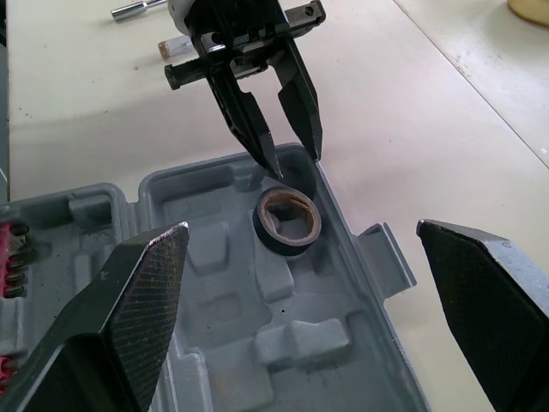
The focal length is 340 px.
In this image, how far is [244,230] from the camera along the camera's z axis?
8.64 inches

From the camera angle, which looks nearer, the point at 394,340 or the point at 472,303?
the point at 472,303

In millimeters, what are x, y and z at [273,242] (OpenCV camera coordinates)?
(-1, 20, 202)

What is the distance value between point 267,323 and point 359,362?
0.055 metres

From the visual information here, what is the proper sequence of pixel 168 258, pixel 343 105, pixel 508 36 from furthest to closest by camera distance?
pixel 508 36, pixel 343 105, pixel 168 258

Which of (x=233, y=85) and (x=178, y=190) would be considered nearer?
(x=233, y=85)

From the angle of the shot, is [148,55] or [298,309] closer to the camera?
[298,309]

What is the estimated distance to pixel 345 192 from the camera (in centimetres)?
24.4

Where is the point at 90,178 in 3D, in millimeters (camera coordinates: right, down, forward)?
(-132, -22, 241)

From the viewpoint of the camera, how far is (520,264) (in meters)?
0.066

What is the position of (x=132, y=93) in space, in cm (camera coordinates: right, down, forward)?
(-12.1, -9.8, 28.6)

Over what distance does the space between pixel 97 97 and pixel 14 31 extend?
129mm

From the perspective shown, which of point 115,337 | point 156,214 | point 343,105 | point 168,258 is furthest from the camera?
point 343,105

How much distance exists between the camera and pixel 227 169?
232 mm

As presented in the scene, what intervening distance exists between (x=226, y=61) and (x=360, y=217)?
133mm

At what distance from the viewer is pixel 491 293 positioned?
68mm

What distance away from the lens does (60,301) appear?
193 mm

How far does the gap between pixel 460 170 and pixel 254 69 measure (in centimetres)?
17.6

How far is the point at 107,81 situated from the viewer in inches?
11.52

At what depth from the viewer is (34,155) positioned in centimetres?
25.0

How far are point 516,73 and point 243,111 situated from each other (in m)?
0.310

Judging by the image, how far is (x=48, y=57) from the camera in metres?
0.304

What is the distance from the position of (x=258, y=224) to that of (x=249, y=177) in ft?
0.144
